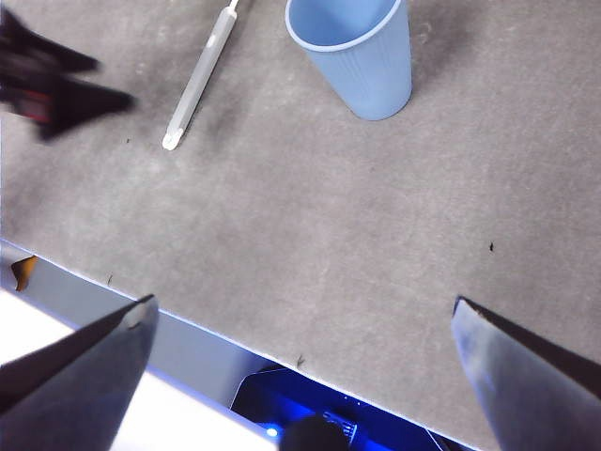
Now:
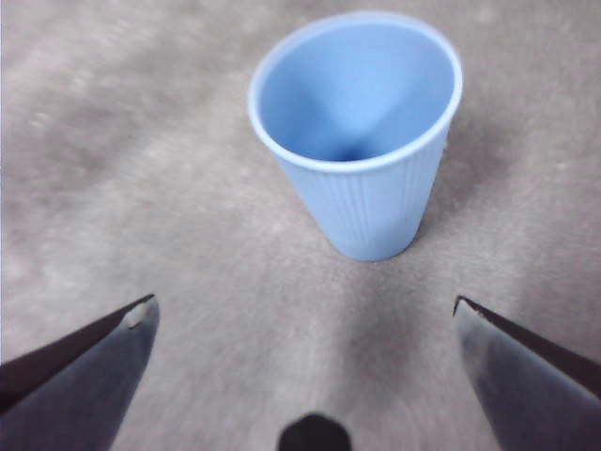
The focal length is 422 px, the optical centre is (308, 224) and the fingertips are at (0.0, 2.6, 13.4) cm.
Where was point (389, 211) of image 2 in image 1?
[379, 74]
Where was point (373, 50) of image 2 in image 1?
out of view
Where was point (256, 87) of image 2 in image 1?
[289, 4]
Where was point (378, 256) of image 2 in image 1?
[385, 114]
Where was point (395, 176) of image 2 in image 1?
[375, 48]
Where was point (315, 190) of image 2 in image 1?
[331, 67]
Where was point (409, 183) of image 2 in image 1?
[386, 53]
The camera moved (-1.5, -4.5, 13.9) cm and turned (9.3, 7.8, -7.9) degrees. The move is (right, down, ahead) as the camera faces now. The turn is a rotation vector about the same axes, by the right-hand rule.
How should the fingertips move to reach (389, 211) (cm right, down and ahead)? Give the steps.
In image 1: (379, 74)
Lens distortion: small
Without the rotation = (379, 74) rotated by (-9.3, -7.8, 7.9) degrees = (333, 156)
Disparity in x = 333 - 389 = -56 px
Pixels from centre = 333 - 308 = 25 px
Depth = (focal length * move right - pixels from centre * move ahead) / disparity = (422 * (-1.5) - 25 * 13.9) / (-56) = (-633 - 347.5) / (-56) = -980.5 / (-56) = 17.5 cm
Right of the camera = (x - centre x) * depth / focal length = (389 - 308) * 17.5 / 422 = 3.4 cm
Down from the camera = (y - centre y) * depth / focal length = (211 - 224) * 17.5 / 422 = -0.5 cm
From the fingertips = (right, down, depth) - fingertips = (3.4, -0.5, 17.5) - (0.0, 2.6, 13.4) = (3.4, -3.1, 4.1) cm
Would the fingertips close on that exact spot? no
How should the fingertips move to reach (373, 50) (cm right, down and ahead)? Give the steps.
In image 1: out of view, so can't triangulate
Estimated depth ~ 19.1 cm
Right of the camera = (x - centre x) * depth / focal length = (373 - 308) * 19.1 / 422 = 2.9 cm
Down from the camera = (y - centre y) * depth / focal length = (50 - 224) * 19.1 / 422 = -7.9 cm
From the fingertips = (right, down, depth) - fingertips = (2.9, -7.9, 19.1) - (0.0, 2.6, 13.4) = (2.9, -10.5, 5.7) cm
Would the fingertips close on that exact spot? no
